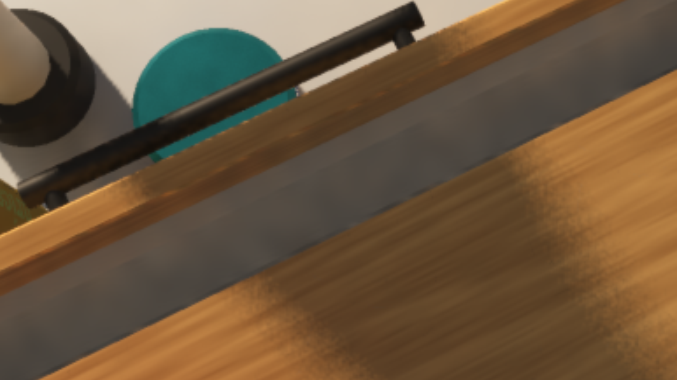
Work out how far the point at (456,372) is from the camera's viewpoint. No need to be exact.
The depth at the point at (456,372) is 38 cm.

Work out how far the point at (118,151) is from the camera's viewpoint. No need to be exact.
The depth at the point at (118,151) is 47 cm.

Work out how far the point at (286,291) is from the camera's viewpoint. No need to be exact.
The depth at the point at (286,291) is 39 cm.

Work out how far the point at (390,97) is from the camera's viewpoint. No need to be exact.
The depth at the point at (390,97) is 42 cm.

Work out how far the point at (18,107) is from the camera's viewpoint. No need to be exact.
The depth at the point at (18,107) is 66 cm.

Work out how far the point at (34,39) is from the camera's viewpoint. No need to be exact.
The depth at the point at (34,39) is 65 cm.

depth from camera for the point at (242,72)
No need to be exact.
Seen from the camera, the point at (242,72) lies at a depth of 66 cm.

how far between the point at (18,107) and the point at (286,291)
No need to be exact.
The point at (18,107) and the point at (286,291) sit about 32 cm from each other.

